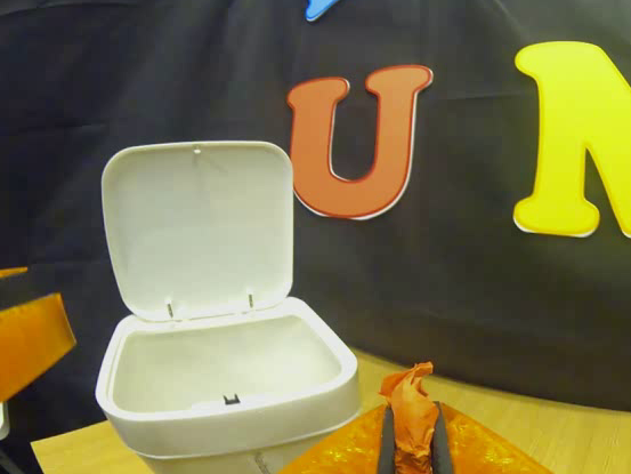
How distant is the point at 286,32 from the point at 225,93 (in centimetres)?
26.5

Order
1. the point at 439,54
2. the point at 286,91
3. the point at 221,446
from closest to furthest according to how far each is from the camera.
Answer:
the point at 221,446 → the point at 439,54 → the point at 286,91

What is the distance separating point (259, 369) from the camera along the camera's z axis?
42.2 centimetres

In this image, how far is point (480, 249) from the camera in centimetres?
49.7

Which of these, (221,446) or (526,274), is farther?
(526,274)

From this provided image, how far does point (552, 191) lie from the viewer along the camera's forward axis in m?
0.404

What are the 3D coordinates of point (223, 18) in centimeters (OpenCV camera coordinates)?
(-33.7, -73.3, 90.4)

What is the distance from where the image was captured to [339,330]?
74.0 cm

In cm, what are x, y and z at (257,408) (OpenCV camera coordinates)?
(-4.7, 13.0, 22.4)

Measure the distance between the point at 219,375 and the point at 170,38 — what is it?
39.04 inches

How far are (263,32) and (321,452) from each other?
1.022 m

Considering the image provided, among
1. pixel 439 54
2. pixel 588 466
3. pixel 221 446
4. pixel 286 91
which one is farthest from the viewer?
pixel 286 91

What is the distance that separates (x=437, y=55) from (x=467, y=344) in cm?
55.6

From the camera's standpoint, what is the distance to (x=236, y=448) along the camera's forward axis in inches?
8.89

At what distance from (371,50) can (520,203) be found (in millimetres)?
436

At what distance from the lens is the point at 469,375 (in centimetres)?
54.9

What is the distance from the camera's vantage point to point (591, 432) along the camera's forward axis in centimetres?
35.7

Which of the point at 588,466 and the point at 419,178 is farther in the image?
the point at 419,178

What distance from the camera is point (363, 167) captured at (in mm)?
645

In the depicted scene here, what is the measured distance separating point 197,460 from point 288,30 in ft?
3.089

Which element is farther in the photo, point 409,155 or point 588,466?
point 409,155

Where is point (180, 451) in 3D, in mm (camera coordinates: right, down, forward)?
(-112, 170, 211)

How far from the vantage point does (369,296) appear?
667 millimetres
